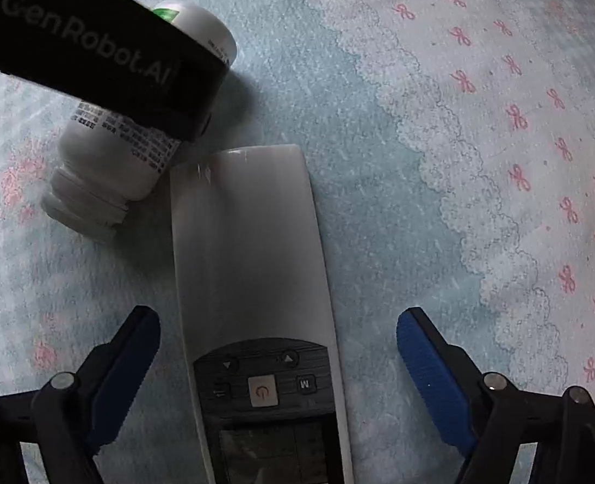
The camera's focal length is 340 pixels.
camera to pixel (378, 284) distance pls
I'd say 13.6 cm.
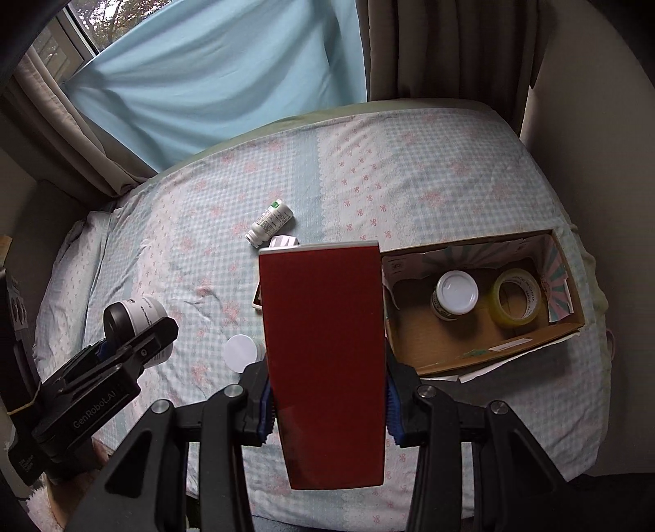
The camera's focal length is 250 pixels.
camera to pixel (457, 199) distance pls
I'd say 45.1 cm.
